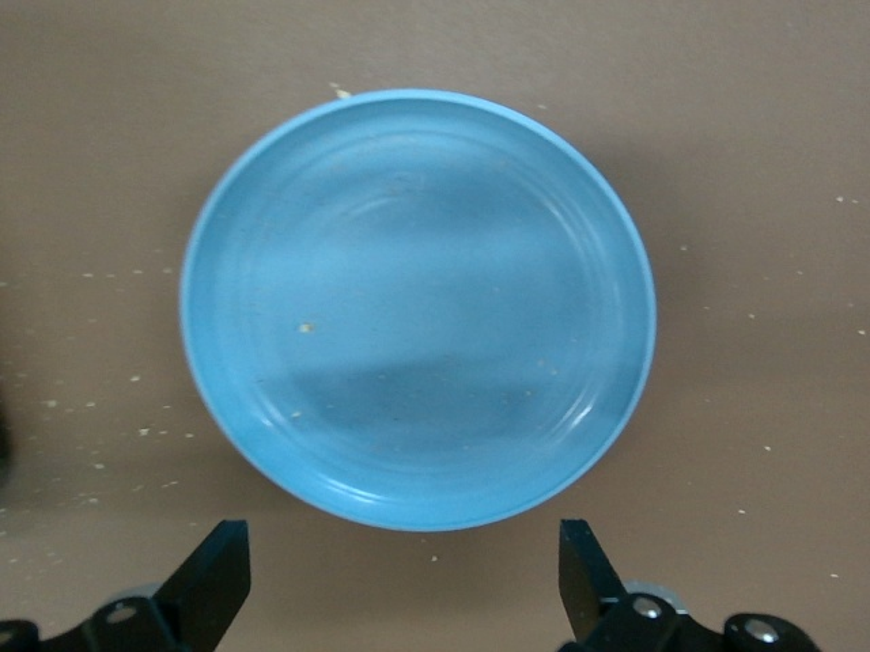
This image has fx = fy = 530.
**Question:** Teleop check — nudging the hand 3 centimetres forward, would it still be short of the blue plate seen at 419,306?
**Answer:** yes

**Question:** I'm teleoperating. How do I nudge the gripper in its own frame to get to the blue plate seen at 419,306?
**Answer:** right 0.1 centimetres; up 6.7 centimetres; forward 8.0 centimetres

